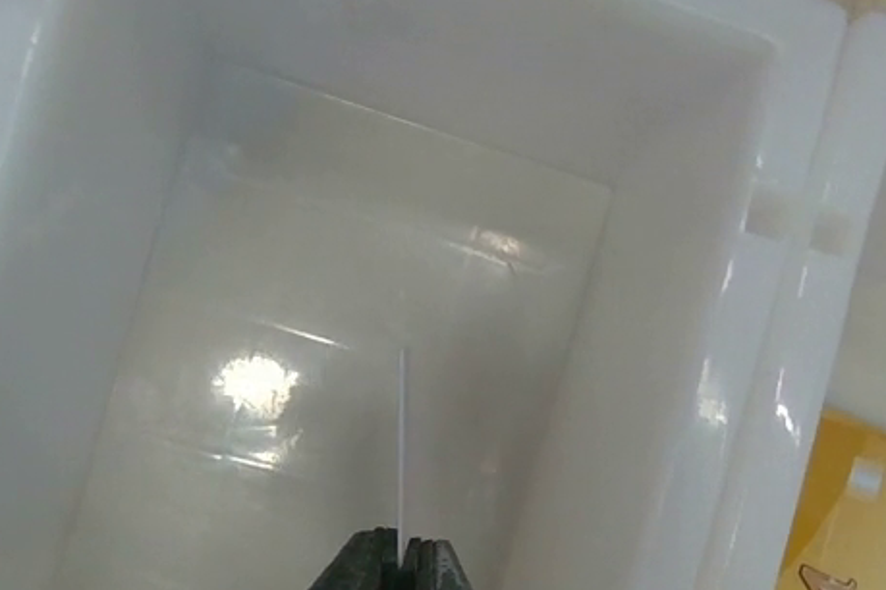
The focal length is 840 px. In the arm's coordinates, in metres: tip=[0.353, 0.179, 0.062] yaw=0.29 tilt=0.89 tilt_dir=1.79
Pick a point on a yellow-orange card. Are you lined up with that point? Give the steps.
Yellow-orange card: pixel (859, 575)
Spot straight below the gripper: (393, 528)
Error right in the picture ≈ 0.116 m
Error up in the picture ≈ -0.012 m
Picture right, in the arm's axes = (cos(yaw), sin(yaw)) = (cos(0.29), sin(0.29)) = (0.958, 0.286)
Picture up, in the arm's axes = (-sin(yaw), cos(yaw)) = (-0.286, 0.958)
Move = error right × picture right + error up × picture up = 0.116 × (0.958, 0.286) + (-0.012) × (-0.286, 0.958) = (0.115, 0.022) m
New position = tip + move = (0.353, 0.179) + (0.115, 0.022) = (0.468, 0.201) m
Distance to move = √(0.115² + 0.022²) = 0.117 m
Lined up (within 0.02 m)? 0.117 ≥ 0.02, so no
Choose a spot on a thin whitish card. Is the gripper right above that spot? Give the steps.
Thin whitish card: pixel (404, 442)
Spot straight below the gripper: (393, 528)
Error right in the picture ≈ 0.003 m
Error up in the picture ≈ 0.020 m
Picture right, in the arm's axes = (cos(yaw), sin(yaw)) = (cos(0.29), sin(0.29)) = (0.958, 0.286)
Picture up, in the arm's axes = (-sin(yaw), cos(yaw)) = (-0.286, 0.958)
Move = error right × picture right + error up × picture up = 0.003 × (0.958, 0.286) + 0.020 × (-0.286, 0.958) = (-0.003, 0.020) m
New position = tip + move = (0.353, 0.179) + (-0.003, 0.020) = (0.350, 0.199) m
Distance to move = √((-0.003)² + 0.020²) = 0.02022 m
Lined up (within 0.02 m)? 0.02022 ≥ 0.02, so no
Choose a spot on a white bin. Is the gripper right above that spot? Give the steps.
White bin: pixel (765, 292)
Spot straight below the gripper: (393, 528)
Error right in the picture ≈ 0.052 m
Error up in the picture ≈ 0.043 m
Picture right, in the arm's axes = (cos(yaw), sin(yaw)) = (cos(0.29), sin(0.29)) = (0.958, 0.286)
Picture up, in the arm's axes = (-sin(yaw), cos(yaw)) = (-0.286, 0.958)
Move = error right × picture right + error up × picture up = 0.052 × (0.958, 0.286) + 0.043 × (-0.286, 0.958) = (0.038, 0.056) m
New position = tip + move = (0.353, 0.179) + (0.038, 0.056) = (0.391, 0.235) m
Distance to move = √(0.038² + 0.056²) = 0.068 m
Lined up (within 0.02 m)? 0.068 ≥ 0.02, so no
